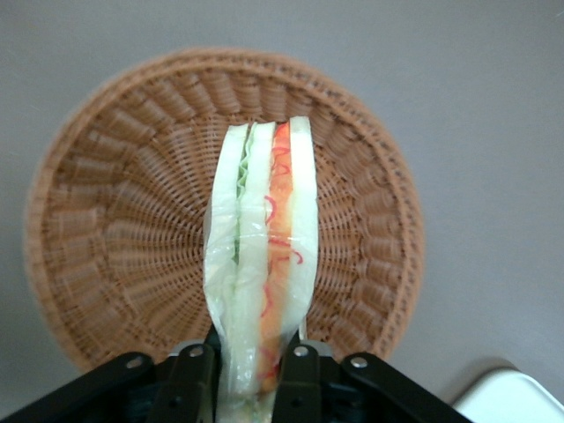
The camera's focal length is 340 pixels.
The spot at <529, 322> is 0.0 cm above the table.
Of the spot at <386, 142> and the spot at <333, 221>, the spot at <386, 142> is higher.
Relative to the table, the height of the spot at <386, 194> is 4.9 cm.
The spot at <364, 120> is 6.0 cm above the table.
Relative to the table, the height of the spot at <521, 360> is 0.0 cm.
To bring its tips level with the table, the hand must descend 14.6 cm.
